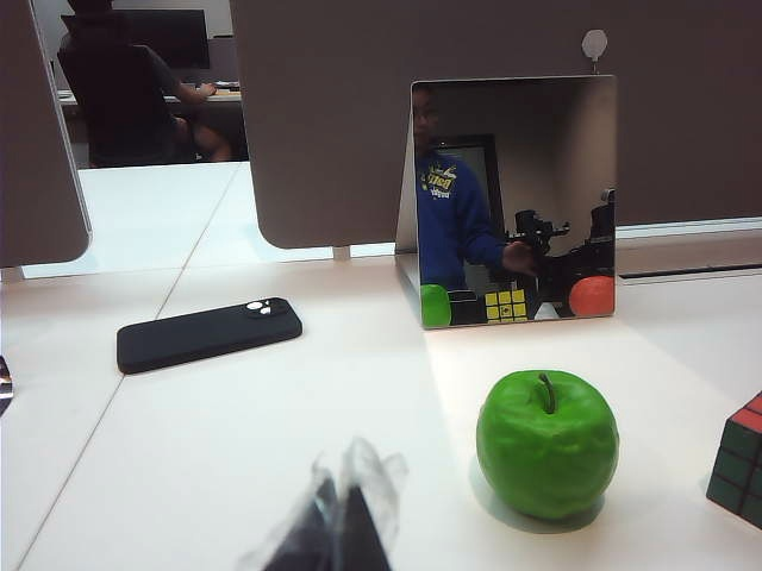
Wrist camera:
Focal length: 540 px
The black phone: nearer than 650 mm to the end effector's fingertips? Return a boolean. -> True
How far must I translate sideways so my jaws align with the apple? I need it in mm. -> Right 89 mm.
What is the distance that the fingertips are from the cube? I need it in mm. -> About 297 mm.
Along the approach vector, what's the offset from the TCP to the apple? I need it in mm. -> About 143 mm.
